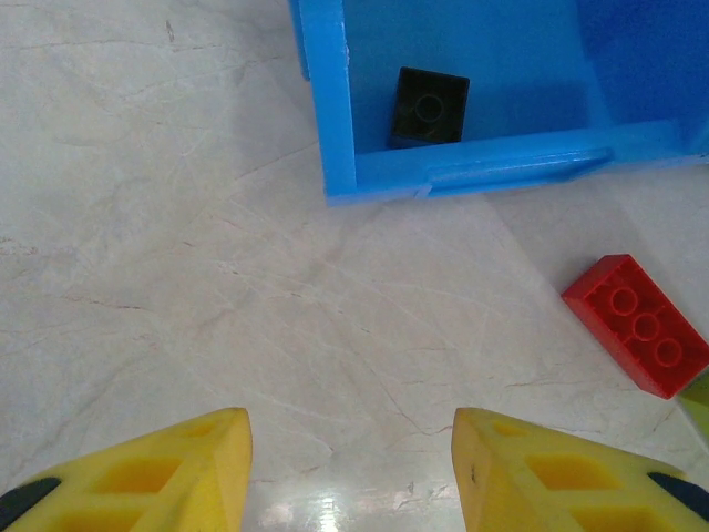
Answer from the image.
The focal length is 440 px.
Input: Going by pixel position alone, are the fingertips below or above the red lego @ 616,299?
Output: In the image, the fingertips are below the red lego @ 616,299.
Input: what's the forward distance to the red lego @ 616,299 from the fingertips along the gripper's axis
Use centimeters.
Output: Something like 10.9 cm.
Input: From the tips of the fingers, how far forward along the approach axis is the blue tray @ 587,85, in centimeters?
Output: I'd say 17.0 cm.
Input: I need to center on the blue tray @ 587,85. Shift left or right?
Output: For the blue tray @ 587,85, it's right.
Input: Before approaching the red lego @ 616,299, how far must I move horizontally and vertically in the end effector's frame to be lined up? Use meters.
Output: Shift 0.127 m to the right and 0.031 m down.
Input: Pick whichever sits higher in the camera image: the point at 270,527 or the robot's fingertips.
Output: In the camera image, the robot's fingertips appear higher than the point at 270,527.
